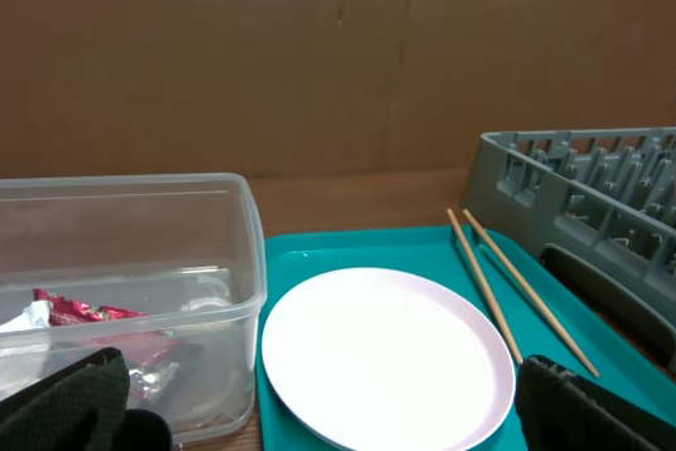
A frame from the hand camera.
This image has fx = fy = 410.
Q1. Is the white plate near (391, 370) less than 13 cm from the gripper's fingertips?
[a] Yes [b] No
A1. b

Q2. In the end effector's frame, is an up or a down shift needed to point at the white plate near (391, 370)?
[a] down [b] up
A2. a

